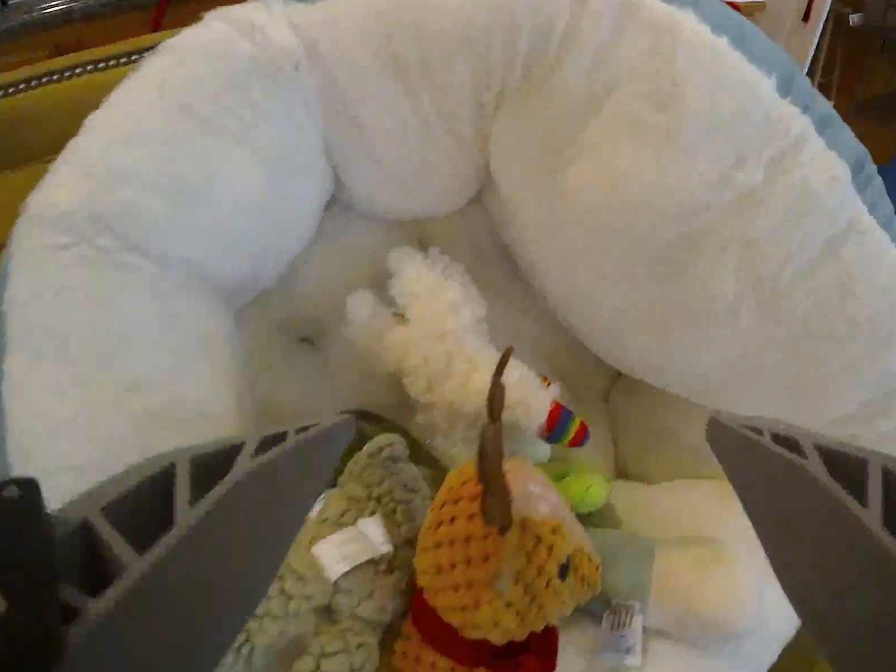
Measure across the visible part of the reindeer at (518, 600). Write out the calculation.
Physical span ~ 6.4 cm
Edges: (412, 588), (578, 608)
Apparent span = sqrt((578 - 412)**2 + (608 - 588)**2) = 167 px
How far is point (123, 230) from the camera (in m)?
0.20
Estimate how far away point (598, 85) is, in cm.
24.9
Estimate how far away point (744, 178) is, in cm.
25.5
